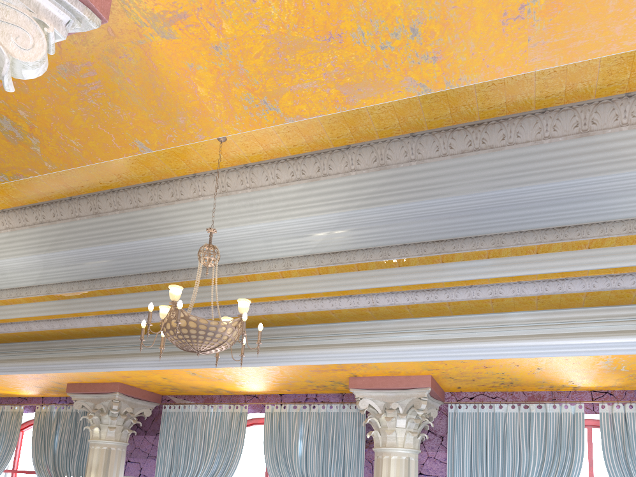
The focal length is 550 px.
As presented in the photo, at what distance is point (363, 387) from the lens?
21.9 ft

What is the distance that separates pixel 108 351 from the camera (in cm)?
766

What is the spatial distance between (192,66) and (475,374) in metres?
5.11

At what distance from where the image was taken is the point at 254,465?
8.37m

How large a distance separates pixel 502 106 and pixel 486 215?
0.95 m

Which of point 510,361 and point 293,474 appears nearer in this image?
point 510,361

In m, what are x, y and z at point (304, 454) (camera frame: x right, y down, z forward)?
(-0.20, 3.08, 7.51)

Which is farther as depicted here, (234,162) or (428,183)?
(234,162)

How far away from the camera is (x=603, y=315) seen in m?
5.58

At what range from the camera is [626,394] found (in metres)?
6.50

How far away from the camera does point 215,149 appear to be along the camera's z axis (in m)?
5.68

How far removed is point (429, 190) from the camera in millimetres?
5269

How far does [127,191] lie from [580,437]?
6.09 metres

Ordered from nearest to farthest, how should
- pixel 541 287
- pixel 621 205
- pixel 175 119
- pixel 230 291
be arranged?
1. pixel 175 119
2. pixel 621 205
3. pixel 541 287
4. pixel 230 291

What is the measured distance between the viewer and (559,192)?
5029 millimetres

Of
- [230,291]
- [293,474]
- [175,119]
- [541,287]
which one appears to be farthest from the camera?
[293,474]

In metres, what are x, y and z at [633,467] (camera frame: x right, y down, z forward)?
(3.76, 2.64, 6.01)

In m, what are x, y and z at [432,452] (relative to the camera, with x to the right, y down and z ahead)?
(1.57, 2.85, 7.00)

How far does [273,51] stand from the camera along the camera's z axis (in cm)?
214

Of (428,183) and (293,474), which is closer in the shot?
(428,183)

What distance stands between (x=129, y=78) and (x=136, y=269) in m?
4.88

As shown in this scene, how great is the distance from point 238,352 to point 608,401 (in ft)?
15.1

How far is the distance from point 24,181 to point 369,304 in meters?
4.05
